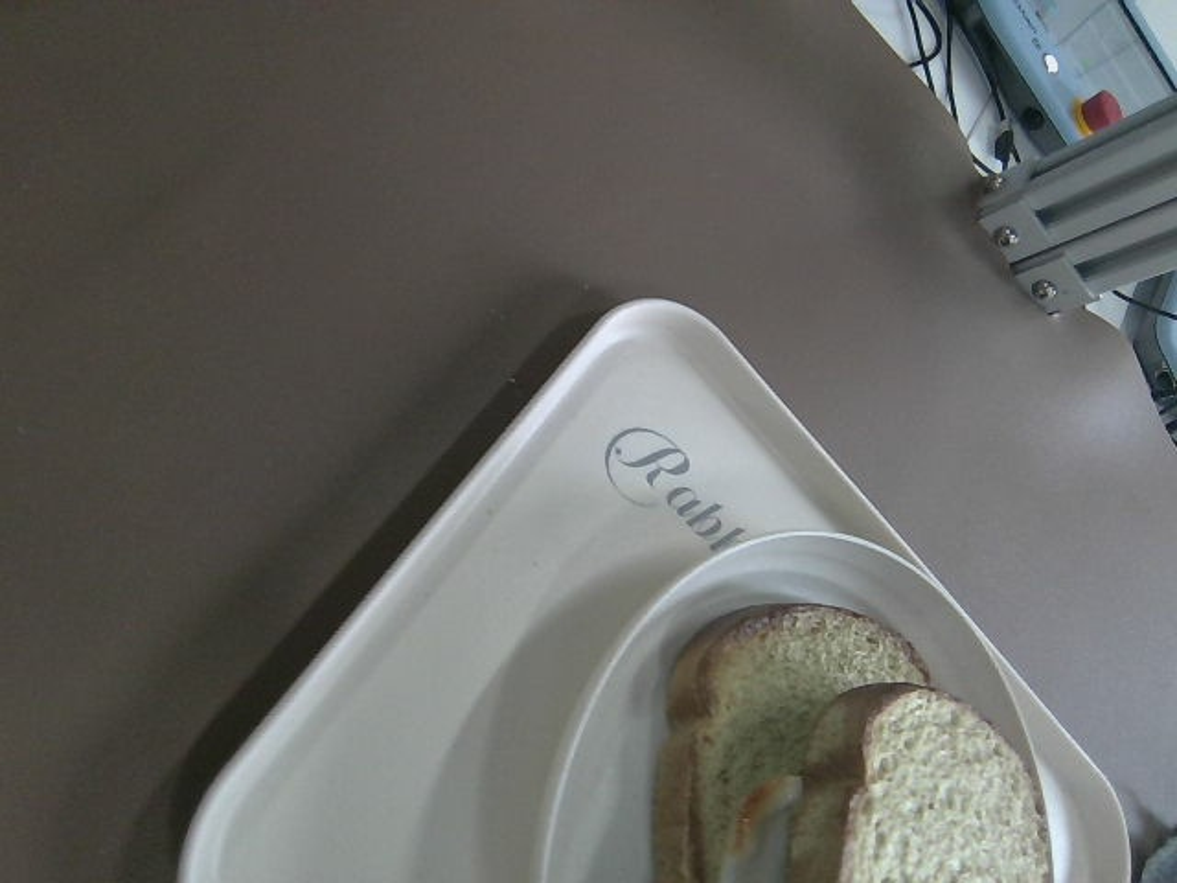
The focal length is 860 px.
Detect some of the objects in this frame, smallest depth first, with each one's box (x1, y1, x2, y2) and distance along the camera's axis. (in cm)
white tray: [180, 302, 1129, 883], 23.6 cm
bread slice: [655, 605, 927, 883], 24.8 cm

